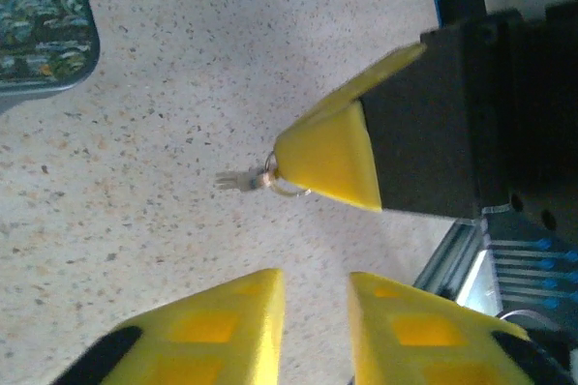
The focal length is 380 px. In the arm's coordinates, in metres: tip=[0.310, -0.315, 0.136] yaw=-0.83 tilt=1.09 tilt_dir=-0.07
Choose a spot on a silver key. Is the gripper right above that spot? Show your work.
Silver key: pixel (230, 181)
Going straight down, the gripper lands at: (91, 258)
Gap right in the picture ≈ 0.073 m
Gap up in the picture ≈ 0.041 m
Picture right, in the arm's axes = (cos(yaw), sin(yaw)) = (cos(-0.83), sin(-0.83)) = (0.675, -0.738)
Picture up, in the arm's axes = (-sin(yaw), cos(yaw)) = (0.738, 0.675)
Move = gap right × picture right + gap up × picture up = 0.073 × (0.675, -0.738) + 0.041 × (0.738, 0.675) = (0.080, -0.026) m
Target = tip + move = (0.310, -0.315) + (0.080, -0.026) = (0.390, -0.341) m
Distance to move = √(0.080² + (-0.026)²) = 0.084 m
Lined up (within 0.02 m)? 0.084 ≥ 0.02, so no
